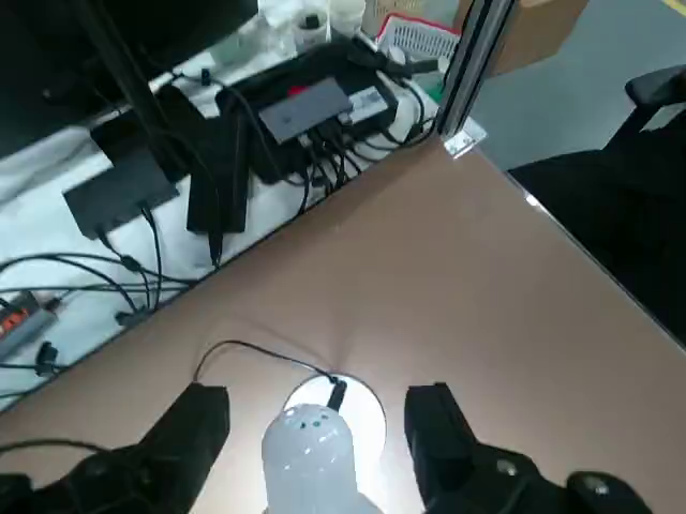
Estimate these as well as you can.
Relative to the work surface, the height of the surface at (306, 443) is 36.9 cm.
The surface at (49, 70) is 17.9 cm above the work surface.
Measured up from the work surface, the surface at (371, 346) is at 0.0 cm.
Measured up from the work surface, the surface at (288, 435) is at 36.8 cm.
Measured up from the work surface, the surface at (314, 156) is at 4.6 cm.
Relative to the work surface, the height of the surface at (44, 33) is 22.9 cm.
